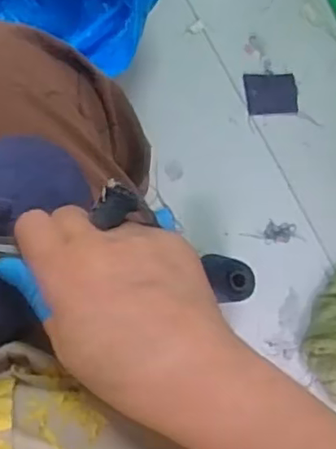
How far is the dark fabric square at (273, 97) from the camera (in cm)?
90.8
